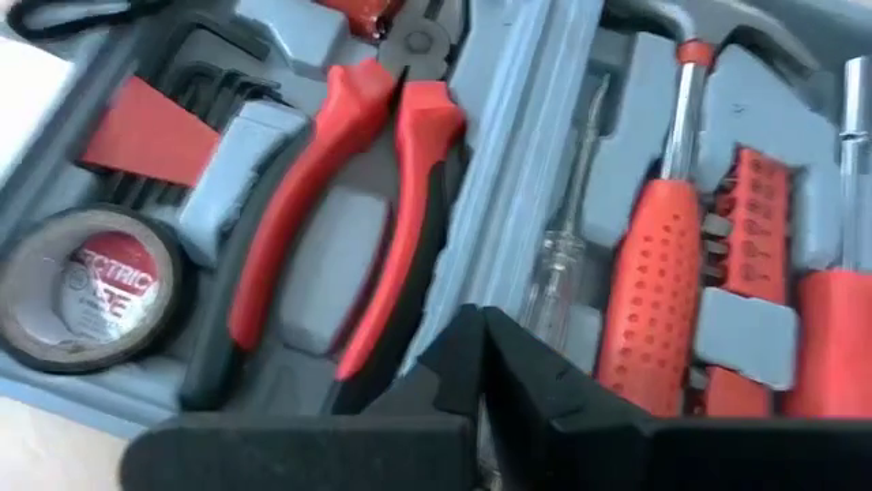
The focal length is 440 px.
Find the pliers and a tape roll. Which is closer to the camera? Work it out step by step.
Pliers: pixel (406, 70), depth: about 13.9 cm
Tape roll: pixel (91, 287), depth: about 11.7 cm
Compare the depths: 11.7 < 13.9
Answer: tape roll
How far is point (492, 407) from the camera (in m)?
0.09
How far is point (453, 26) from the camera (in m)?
0.14
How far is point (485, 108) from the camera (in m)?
0.13
